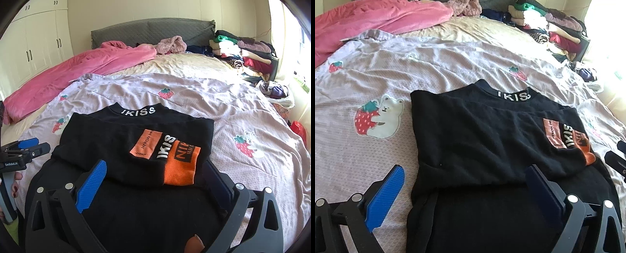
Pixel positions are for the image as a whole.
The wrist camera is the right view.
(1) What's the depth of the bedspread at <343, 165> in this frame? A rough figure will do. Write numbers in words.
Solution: fifteen centimetres
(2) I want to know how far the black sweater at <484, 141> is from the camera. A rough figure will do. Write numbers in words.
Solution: twenty centimetres
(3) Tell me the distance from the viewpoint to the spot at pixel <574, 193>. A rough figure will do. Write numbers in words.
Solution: nineteen centimetres
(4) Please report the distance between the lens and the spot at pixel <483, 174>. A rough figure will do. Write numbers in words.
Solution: seventeen centimetres
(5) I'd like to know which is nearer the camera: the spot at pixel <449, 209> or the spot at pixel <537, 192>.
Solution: the spot at pixel <537, 192>
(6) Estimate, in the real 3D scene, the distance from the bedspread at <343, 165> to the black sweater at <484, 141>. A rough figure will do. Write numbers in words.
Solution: twenty-one centimetres
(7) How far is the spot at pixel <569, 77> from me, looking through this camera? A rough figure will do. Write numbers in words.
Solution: fifty-five centimetres
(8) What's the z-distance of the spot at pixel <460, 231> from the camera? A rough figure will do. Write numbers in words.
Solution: thirteen centimetres
